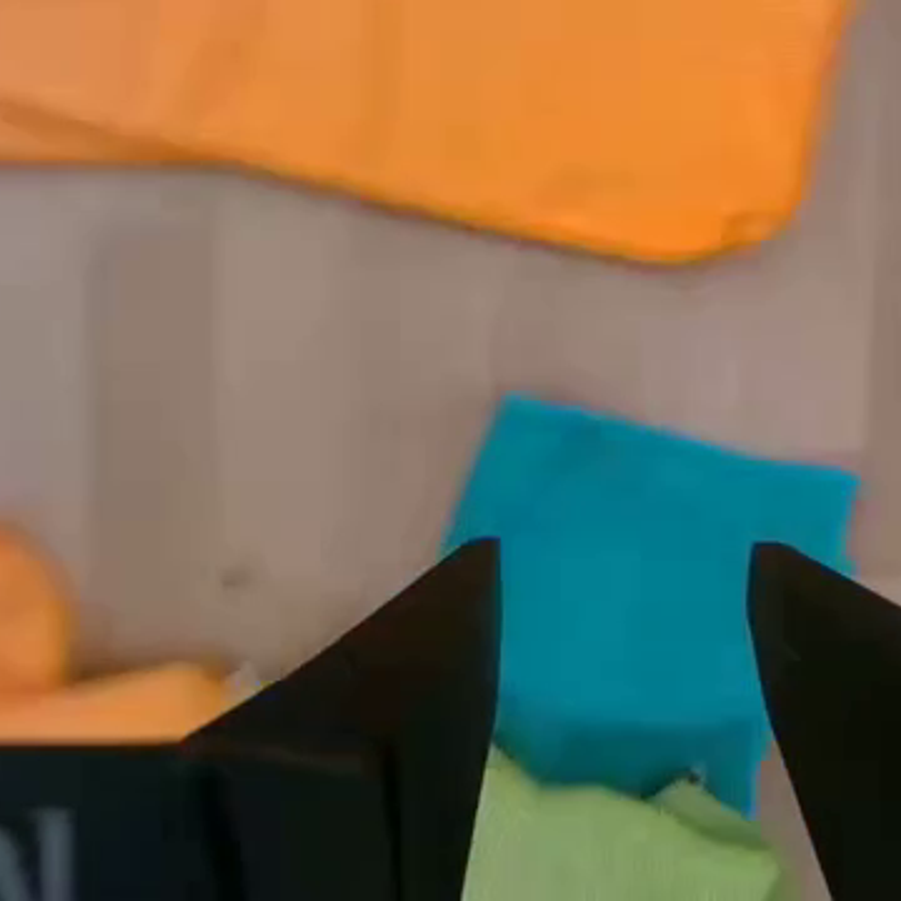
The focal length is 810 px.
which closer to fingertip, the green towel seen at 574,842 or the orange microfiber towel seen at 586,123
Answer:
It would be the green towel.
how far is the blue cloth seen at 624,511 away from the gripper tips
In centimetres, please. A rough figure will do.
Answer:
Distance is 18 centimeters.
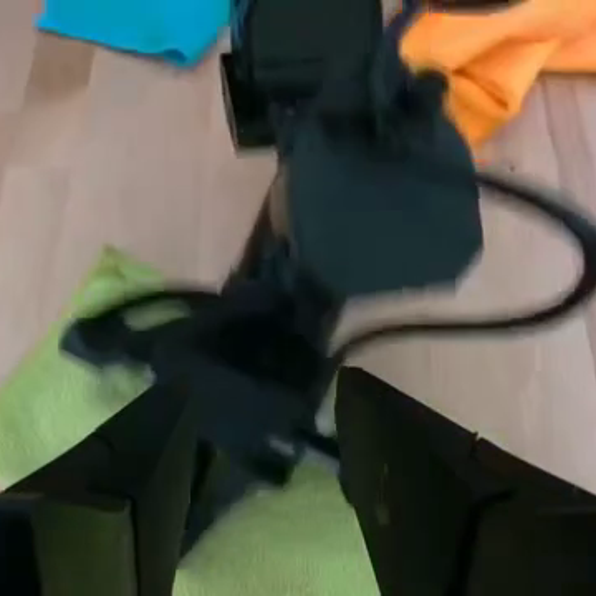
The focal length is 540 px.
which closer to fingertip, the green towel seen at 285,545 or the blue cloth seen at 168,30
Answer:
It would be the green towel.
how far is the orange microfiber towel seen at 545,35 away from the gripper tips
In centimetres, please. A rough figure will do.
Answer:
Distance is 38 centimeters.
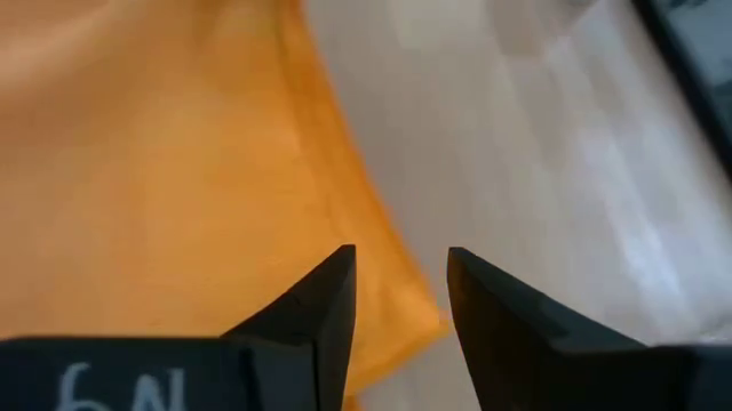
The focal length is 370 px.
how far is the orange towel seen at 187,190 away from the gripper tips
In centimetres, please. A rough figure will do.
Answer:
Distance is 11 centimeters.
